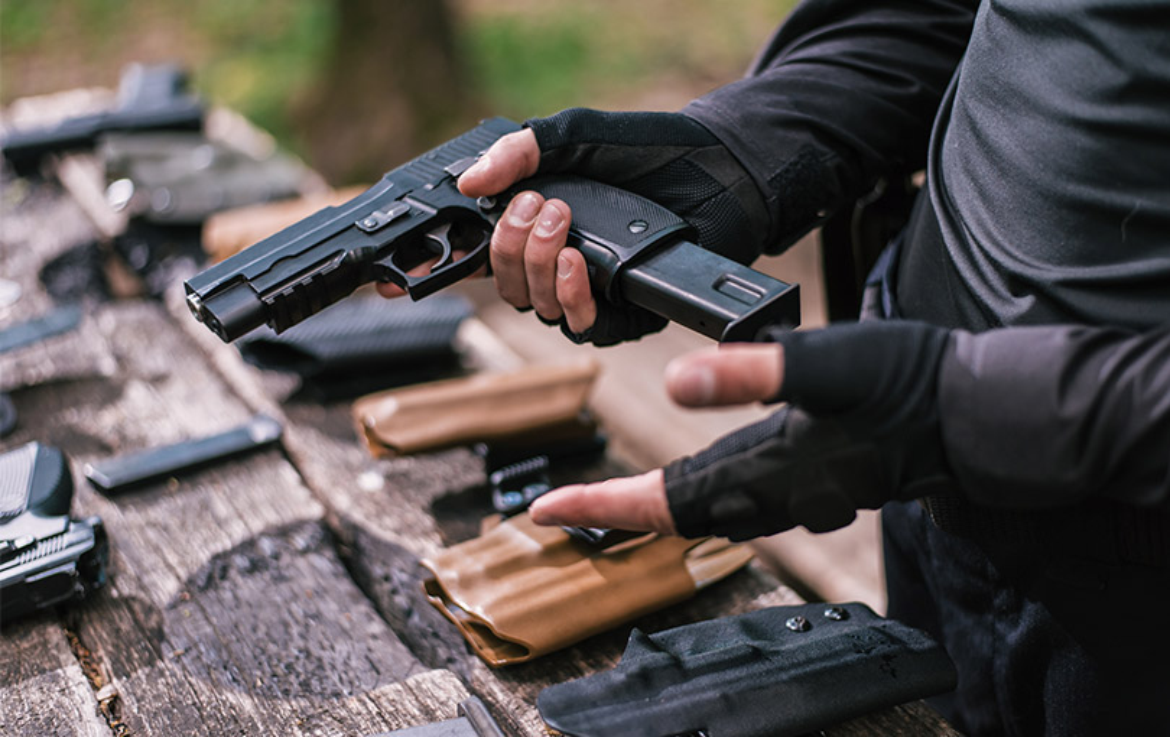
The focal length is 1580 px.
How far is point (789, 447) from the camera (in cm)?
48.9
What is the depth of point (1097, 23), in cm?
50.8
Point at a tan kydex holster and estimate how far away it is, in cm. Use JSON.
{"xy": [565, 585], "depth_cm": 58.9}
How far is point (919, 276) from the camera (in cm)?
58.6
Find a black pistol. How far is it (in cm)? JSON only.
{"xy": [462, 240], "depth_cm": 64.4}
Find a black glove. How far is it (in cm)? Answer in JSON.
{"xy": [824, 438], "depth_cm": 48.5}
